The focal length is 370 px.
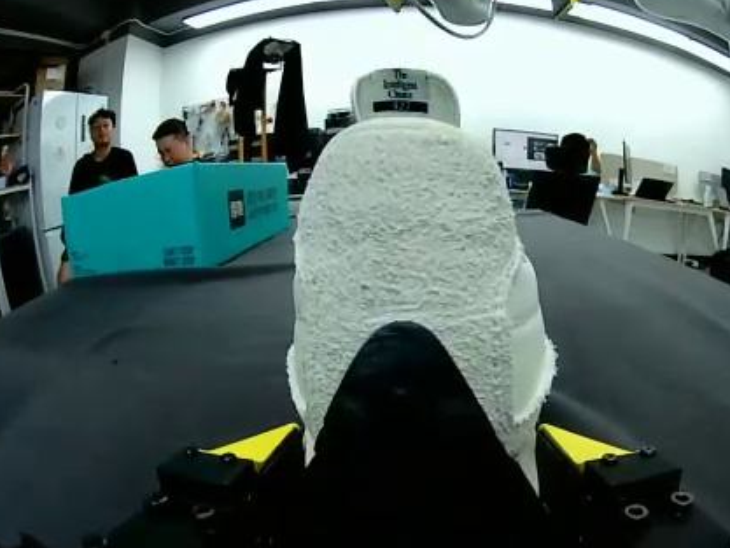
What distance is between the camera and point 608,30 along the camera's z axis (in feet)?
8.025

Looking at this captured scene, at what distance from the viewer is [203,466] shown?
6.9 cm

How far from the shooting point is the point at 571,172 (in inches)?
71.51

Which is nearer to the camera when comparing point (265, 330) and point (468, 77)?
point (265, 330)

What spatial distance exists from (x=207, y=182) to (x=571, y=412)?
0.467 m

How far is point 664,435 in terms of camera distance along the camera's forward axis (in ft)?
0.375

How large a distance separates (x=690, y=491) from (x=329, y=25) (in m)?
3.684

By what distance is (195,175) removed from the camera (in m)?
0.417

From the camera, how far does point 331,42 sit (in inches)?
113.89

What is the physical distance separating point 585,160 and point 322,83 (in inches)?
90.50

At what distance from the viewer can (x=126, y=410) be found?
16.8 centimetres

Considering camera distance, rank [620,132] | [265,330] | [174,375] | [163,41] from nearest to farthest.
[174,375], [265,330], [620,132], [163,41]

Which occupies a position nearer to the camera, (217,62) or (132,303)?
(132,303)

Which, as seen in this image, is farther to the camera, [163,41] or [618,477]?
[163,41]

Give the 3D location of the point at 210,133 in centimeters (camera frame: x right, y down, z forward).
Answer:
(-154.6, -136.1, 323.0)

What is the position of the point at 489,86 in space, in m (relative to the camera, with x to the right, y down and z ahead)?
(1.031, -1.671, 2.826)

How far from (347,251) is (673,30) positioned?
4.019m

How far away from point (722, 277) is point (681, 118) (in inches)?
68.59

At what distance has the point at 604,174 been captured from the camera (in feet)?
9.149

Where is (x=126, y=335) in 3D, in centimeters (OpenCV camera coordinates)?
(-20.8, 4.9, 26.9)

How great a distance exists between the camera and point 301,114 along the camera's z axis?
7.505ft

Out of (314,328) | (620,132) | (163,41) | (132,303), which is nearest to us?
(314,328)

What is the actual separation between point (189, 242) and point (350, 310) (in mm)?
421
